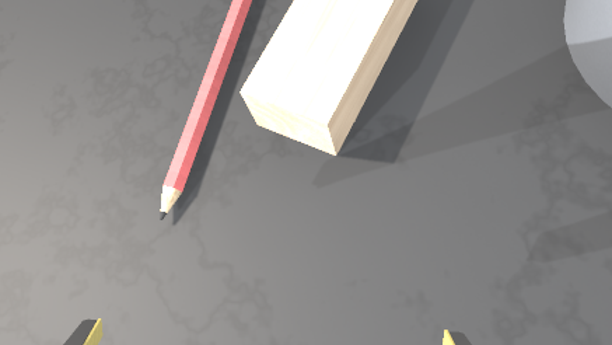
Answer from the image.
Question: The block at (x=335, y=39) is how far from the pencil at (x=212, y=82)? A rough figure will do.
Answer: Roughly 45mm.

Question: The point at (x=154, y=232) is how far from the point at (x=188, y=190)? A rough figure will do.
Answer: Roughly 17mm.

Question: The point at (x=44, y=96) is how far from the point at (x=298, y=149)? A rough figure will do.
Answer: Roughly 103mm.

Question: The point at (x=357, y=317) is how far from the point at (x=468, y=132)? A rough figure will do.
Answer: Roughly 64mm.

Question: is the block at (x=335, y=39) further away than 300mm from cam
Answer: No.

